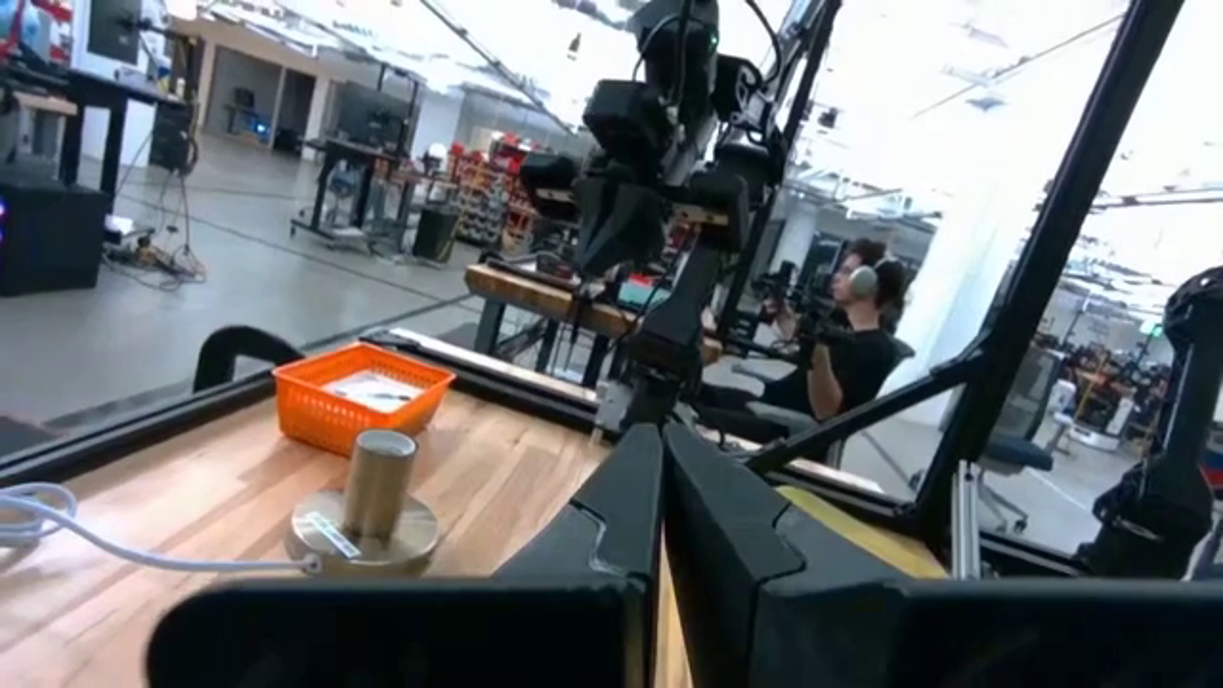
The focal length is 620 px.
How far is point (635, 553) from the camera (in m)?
0.063
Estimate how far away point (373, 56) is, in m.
4.236
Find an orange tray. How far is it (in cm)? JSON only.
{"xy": [325, 419], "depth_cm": 52.8}
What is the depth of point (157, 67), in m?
3.616
